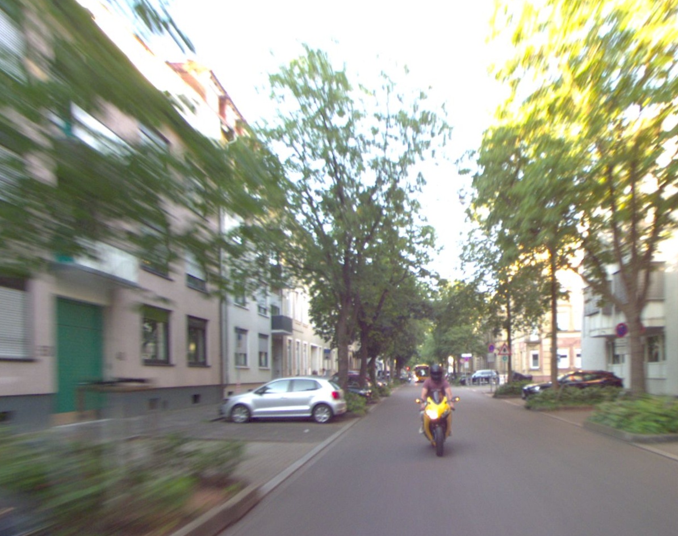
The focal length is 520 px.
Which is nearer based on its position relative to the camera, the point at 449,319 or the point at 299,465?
the point at 299,465

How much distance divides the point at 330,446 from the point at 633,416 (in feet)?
23.6

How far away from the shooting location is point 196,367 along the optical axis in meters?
21.0

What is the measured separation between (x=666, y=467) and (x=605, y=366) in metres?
22.8

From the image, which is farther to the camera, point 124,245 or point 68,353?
point 68,353

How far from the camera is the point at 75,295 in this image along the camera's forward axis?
14564mm

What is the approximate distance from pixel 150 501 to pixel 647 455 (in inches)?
357

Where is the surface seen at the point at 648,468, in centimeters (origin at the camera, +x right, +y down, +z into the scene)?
(548, 347, 794)

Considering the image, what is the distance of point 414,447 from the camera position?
35.8 feet

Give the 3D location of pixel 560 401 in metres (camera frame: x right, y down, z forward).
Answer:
(8.68, 5.14, 18.67)

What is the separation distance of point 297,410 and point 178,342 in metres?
6.12

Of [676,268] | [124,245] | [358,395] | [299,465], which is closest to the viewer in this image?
[124,245]

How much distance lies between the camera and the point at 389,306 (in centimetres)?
3235

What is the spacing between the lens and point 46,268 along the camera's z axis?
5.70m

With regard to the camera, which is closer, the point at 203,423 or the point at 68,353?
the point at 68,353

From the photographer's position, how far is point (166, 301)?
18920mm

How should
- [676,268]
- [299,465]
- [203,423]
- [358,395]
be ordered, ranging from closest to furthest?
[299,465] < [203,423] < [358,395] < [676,268]

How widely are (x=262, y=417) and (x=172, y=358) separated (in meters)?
5.07

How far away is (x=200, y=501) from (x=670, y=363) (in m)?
21.9

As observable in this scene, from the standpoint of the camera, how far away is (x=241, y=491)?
6.47 metres

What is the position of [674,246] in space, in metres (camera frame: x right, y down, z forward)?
(14.49, -0.97, 21.06)

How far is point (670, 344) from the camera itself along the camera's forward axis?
20.7 m

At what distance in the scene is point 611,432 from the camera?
11033 millimetres
